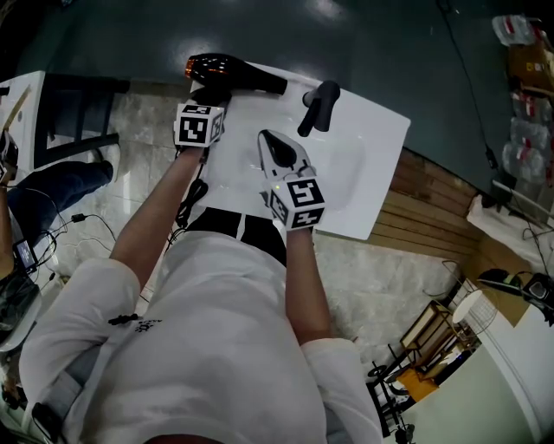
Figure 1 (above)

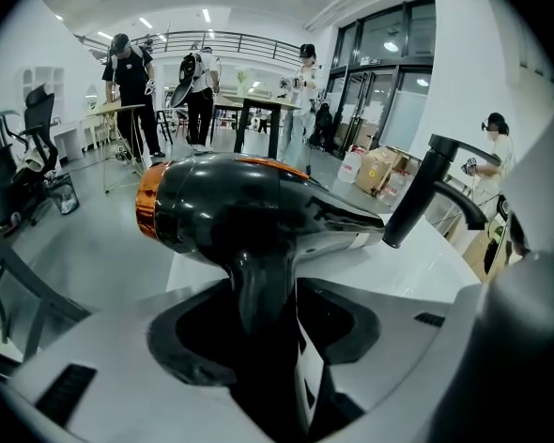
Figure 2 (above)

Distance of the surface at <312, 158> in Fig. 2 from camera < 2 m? No
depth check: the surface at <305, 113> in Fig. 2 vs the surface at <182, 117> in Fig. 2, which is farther surface at <182, 117> in Fig. 2
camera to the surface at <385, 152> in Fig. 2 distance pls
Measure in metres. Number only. 1.81
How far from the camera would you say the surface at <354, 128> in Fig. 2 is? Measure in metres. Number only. 2.88
